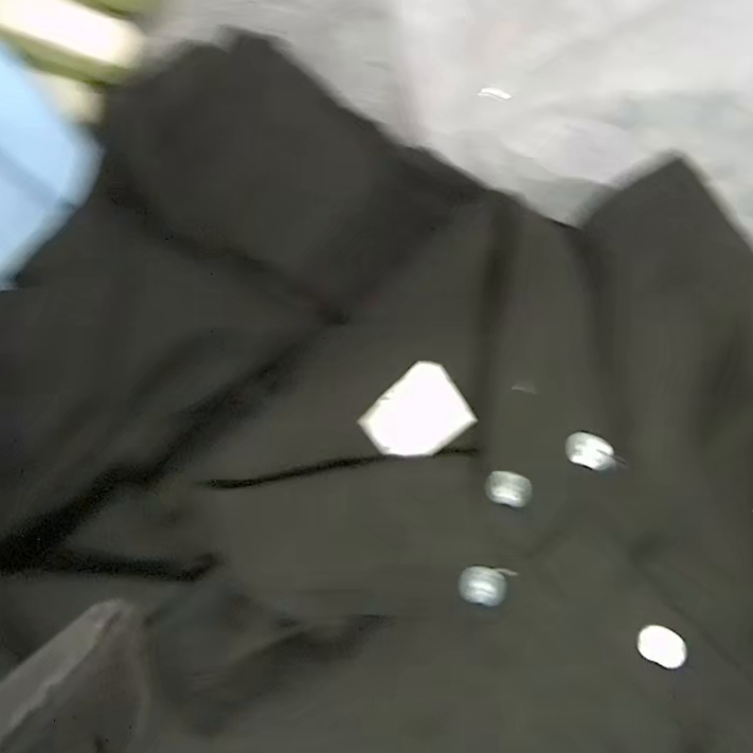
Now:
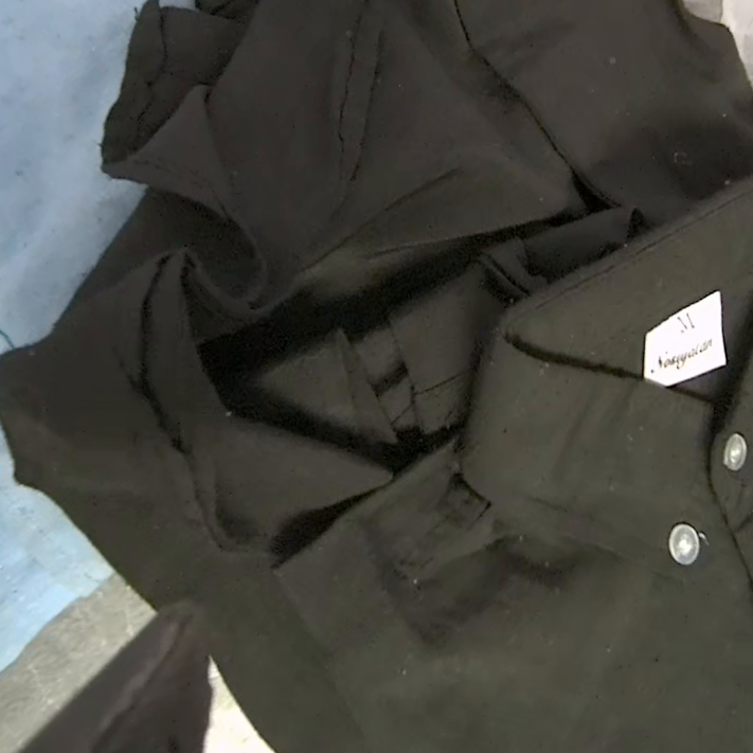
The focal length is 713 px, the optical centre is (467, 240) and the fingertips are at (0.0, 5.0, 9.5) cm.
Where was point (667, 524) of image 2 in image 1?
[454, 573]
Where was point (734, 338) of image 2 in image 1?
[471, 392]
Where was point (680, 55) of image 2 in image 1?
[389, 180]
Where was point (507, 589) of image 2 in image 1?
[288, 672]
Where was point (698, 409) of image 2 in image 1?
[457, 462]
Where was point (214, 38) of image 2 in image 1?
[13, 309]
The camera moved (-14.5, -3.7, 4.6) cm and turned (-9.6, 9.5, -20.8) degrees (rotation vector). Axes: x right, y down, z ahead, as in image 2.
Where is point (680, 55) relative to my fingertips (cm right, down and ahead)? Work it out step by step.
Same point in image 1: (389, 180)
Lens distortion: small
Without the rotation = (389, 180) rotated by (9.6, -9.5, 20.8) degrees = (315, 8)
Disparity in x = 315 - 680 = -365 px
Pixels from centre = 315 - 467 = -152 px
Depth = (focal length * move right - pixels from centre * move ahead) / disparity = (713 * (-14.5) - (-152) * 4.6) / (-365) = (-10338.5 - (-699.2)) / (-365) = -9639.3 / (-365) = 26.4 cm
Right of the camera ≈ 7.9 cm
Down from the camera ≈ -6.4 cm
From the fingertips = (right, down, depth) - fingertips = (7.9, -6.4, 26.4) - (0.0, 5.0, 9.5) = (7.9, -11.4, 16.9) cm
Is that point where the fingertips would close? no
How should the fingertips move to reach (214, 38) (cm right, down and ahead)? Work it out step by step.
Same point in image 1: (13, 309)
Lens distortion: small
Without the rotation = (13, 309) rotated by (9.6, -9.5, 20.8) degrees = (-154, -23)
Disparity in x = -154 - 214 = -368 px
Pixels from centre = -154 - 467 = -621 px
Depth = (focal length * move right - pixels from centre * move ahead) / disparity = (713 * (-14.5) - (-621) * 4.6) / (-368) = (-10338.5 - (-2856.6)) / (-368) = -7481.9 / (-368) = 20.3 cm
Right of the camera ≈ -7.2 cm
Down from the camera ≈ -5.4 cm
From the fingertips = (right, down, depth) - fingertips = (-7.2, -5.4, 20.3) - (0.0, 5.0, 9.5) = (-7.2, -10.4, 10.8) cm
Is that point where the fingertips would close? no
